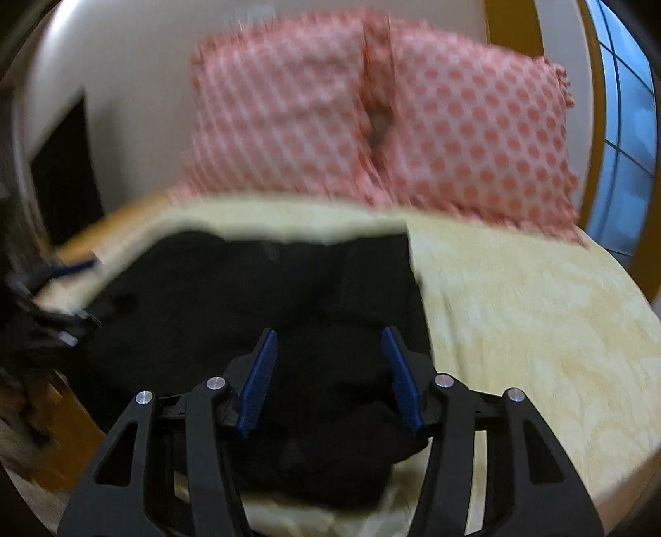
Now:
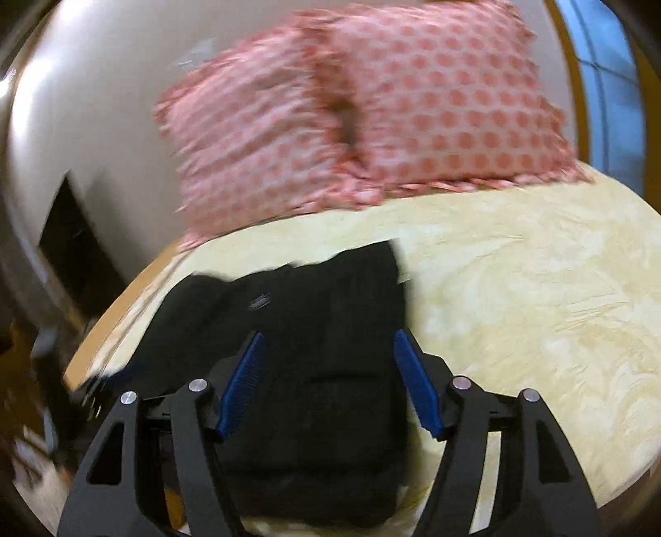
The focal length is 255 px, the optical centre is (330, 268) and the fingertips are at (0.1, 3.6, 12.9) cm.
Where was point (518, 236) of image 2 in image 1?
[517, 274]
